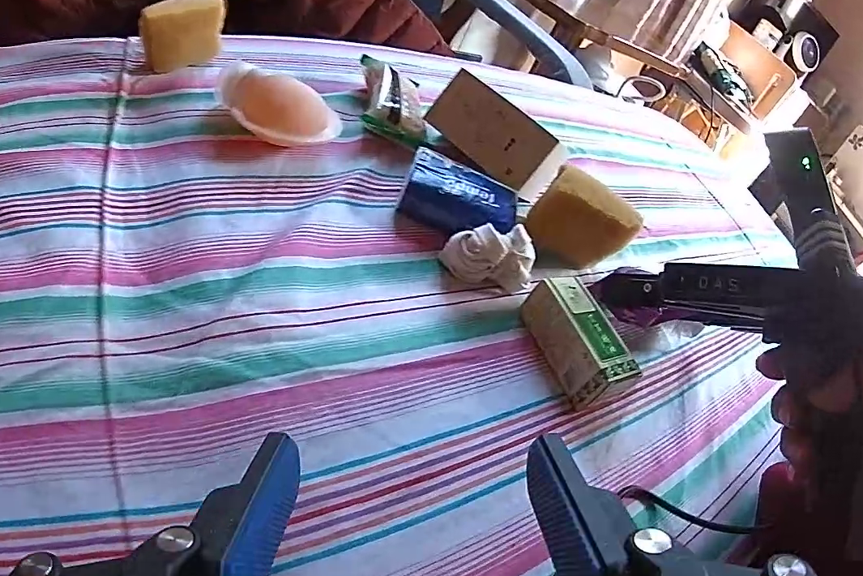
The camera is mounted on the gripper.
Prompt: What's the camera depth reading for the cardboard box at 583,349? Tell me briefly.
Response: Looks like 25.1 cm.

Prompt: The cardboard box at 583,349: how long? Tell me briefly.
Response: I'd say 7.0 cm.

Prompt: What is the distance between the camera and the yellow sponge at 578,221? Tell me briefly.
Response: Roughly 31.5 cm.

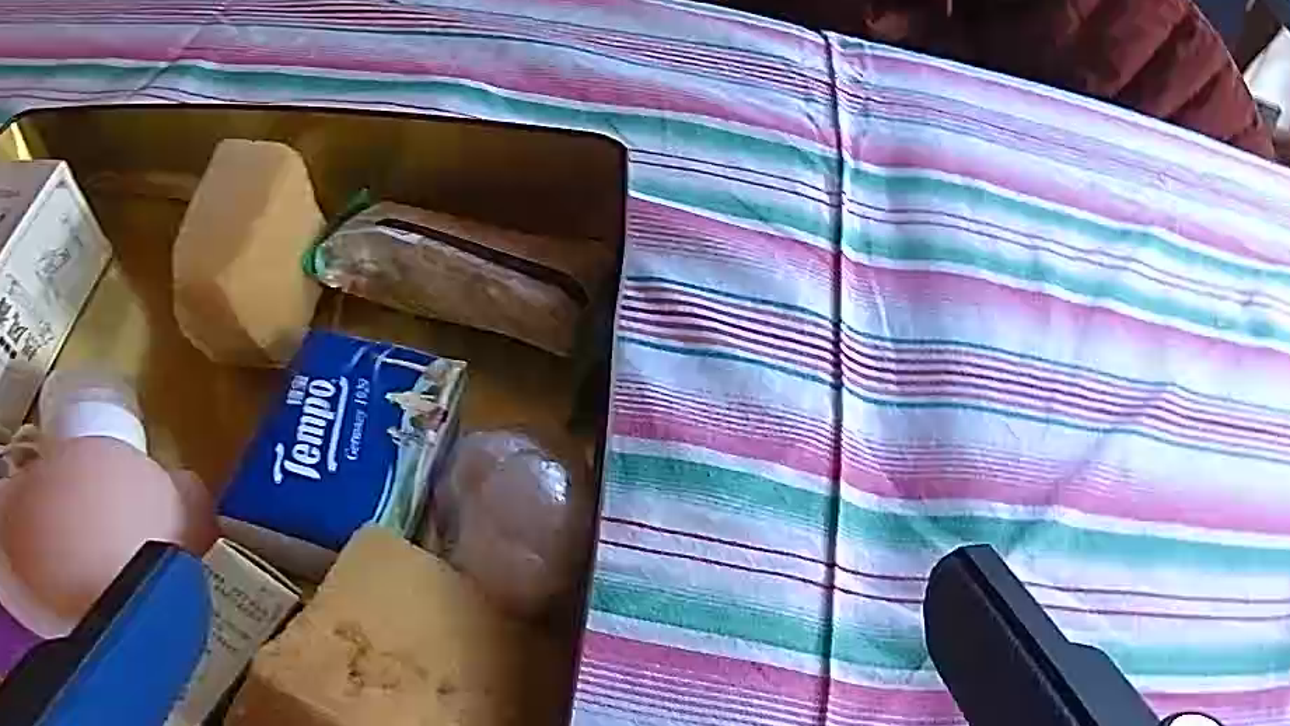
Prompt: What's the camera depth reading for the yellow sponge at 248,230? Tell me briefly.
Response: Looks like 25.2 cm.

Prompt: The yellow sponge at 248,230: how long? Tell me briefly.
Response: I'd say 7.6 cm.

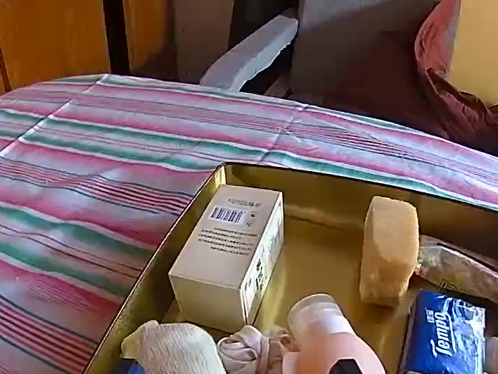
Prompt: What's the camera depth reading for the yellow sponge at 387,267? Tell me briefly.
Response: Looks like 26.6 cm.

